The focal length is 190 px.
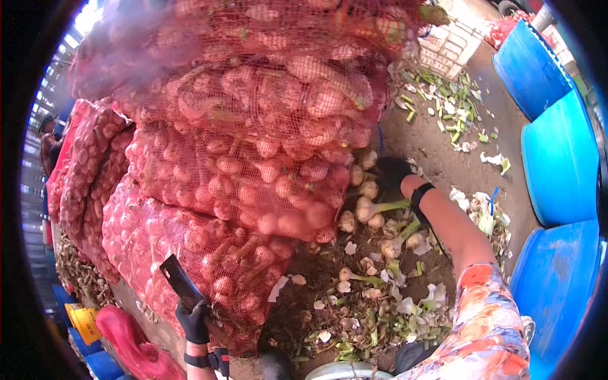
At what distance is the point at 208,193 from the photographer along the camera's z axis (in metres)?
0.368

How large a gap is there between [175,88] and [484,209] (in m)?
0.794

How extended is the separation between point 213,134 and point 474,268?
1.717 feet

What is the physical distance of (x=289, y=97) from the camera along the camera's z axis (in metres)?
0.217

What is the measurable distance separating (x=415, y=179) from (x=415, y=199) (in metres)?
0.104

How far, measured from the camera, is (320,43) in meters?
0.142

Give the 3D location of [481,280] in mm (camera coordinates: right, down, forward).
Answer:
(222, 118, 170)

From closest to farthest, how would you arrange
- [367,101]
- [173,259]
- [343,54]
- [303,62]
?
1. [343,54]
2. [303,62]
3. [367,101]
4. [173,259]

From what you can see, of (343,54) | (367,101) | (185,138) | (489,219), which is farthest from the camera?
(489,219)

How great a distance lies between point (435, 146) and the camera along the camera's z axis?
518 millimetres

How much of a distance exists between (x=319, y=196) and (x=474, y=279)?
0.337 meters

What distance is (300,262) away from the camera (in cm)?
48.2

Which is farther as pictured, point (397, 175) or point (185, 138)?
point (397, 175)

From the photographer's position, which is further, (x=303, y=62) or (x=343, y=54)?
(x=303, y=62)

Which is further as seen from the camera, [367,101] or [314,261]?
[314,261]

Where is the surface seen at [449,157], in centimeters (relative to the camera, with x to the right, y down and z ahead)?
(42.5, -11.3, 51.2)

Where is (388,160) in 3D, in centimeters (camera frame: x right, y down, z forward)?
(19.7, -9.0, 50.9)

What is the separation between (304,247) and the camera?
0.486 m

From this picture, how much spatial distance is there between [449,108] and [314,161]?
545mm

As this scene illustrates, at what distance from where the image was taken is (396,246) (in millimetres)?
431

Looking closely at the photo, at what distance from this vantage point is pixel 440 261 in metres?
0.454

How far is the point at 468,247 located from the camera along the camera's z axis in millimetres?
235

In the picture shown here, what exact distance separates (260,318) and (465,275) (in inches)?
16.31
